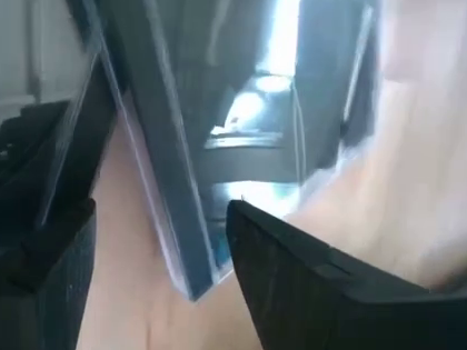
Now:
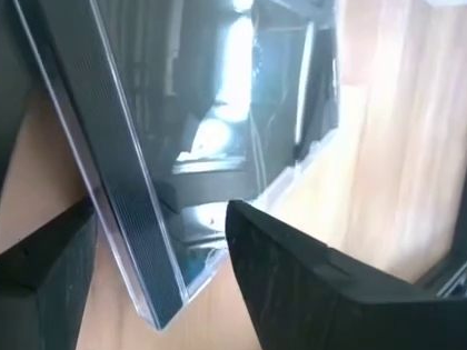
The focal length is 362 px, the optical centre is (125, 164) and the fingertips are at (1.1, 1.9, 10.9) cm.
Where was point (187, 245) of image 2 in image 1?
[216, 221]
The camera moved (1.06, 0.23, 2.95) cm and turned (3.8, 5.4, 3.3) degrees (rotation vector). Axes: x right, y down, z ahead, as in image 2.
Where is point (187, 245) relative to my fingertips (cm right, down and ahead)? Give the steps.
Match in image 1: (216, 221)
Lens distortion: small
With the camera's turn undone = (216, 221) rotated by (-3.8, -5.4, -3.3) degrees = (185, 240)
Disparity in y = 240 - 245 = -5 px, too small to triangulate
Depth ≈ 12.6 cm
Right of the camera = (x - centre x) × depth / focal length = (187 - 125) × 12.6 / 362 = 2.2 cm
Down from the camera = (y - centre y) × depth / focal length = (245 - 164) × 12.6 / 362 = 2.8 cm
From the fingertips = (right, down, depth) - fingertips = (2.2, 2.8, 12.6) - (1.1, 1.9, 10.9) = (1.1, 0.9, 1.7) cm
Would closing now pinch that exact spot? maybe
